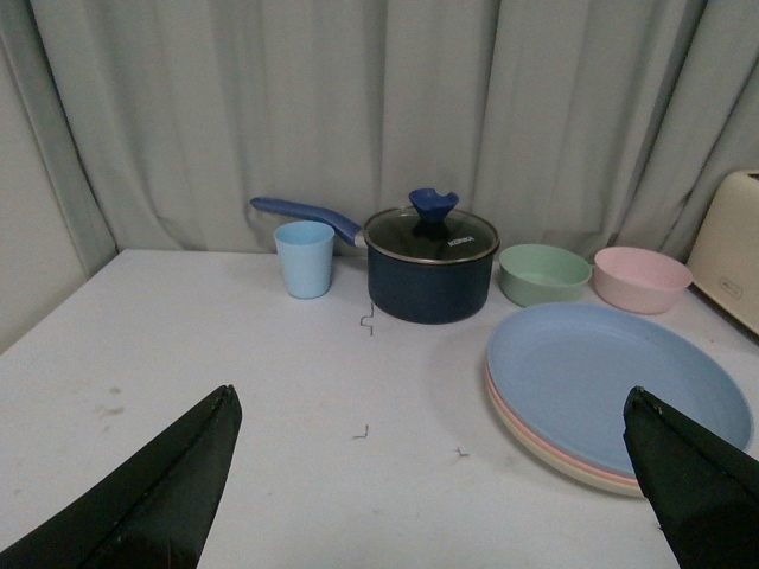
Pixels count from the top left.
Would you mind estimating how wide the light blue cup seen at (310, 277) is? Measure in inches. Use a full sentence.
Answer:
A grasp on the light blue cup seen at (310, 277) requires a jaw opening of about 2.5 inches.
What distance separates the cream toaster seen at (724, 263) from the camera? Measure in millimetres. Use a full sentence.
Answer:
Along the camera's viewing axis, the cream toaster seen at (724, 263) is 605 millimetres out.
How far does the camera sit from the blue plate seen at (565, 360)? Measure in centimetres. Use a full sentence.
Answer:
In this image, the depth of the blue plate seen at (565, 360) is roughly 49.8 centimetres.
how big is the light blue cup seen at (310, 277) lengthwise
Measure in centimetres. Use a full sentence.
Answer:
The longest visible dimension of the light blue cup seen at (310, 277) is 10.6 centimetres.
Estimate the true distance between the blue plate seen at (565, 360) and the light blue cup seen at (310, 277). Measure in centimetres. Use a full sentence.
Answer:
In the real scene, the blue plate seen at (565, 360) and the light blue cup seen at (310, 277) are separated by 31.8 centimetres, point to point.
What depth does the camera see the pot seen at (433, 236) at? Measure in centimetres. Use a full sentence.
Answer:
From where the picture was taken, the pot seen at (433, 236) is about 57.4 centimetres away.
